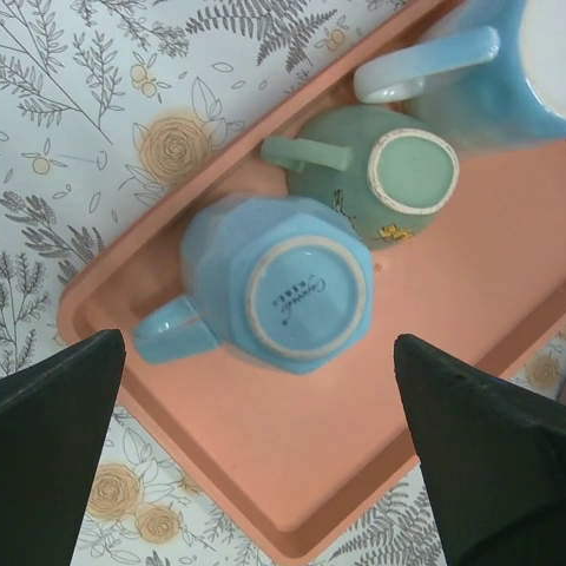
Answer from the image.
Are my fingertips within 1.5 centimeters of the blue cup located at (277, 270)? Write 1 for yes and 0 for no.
0
